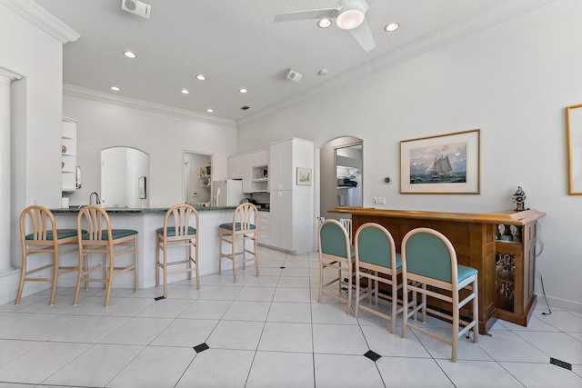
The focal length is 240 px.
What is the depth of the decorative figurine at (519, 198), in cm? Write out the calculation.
Edge pixels: (519, 185), (519, 211)
Actual size ≈ 27.1 cm
Apparent size = 211 - 185 = 26 px
Distance from the camera = focal length * actual size / apparent size = 240 * 27.1 / 26 = 250.2 cm
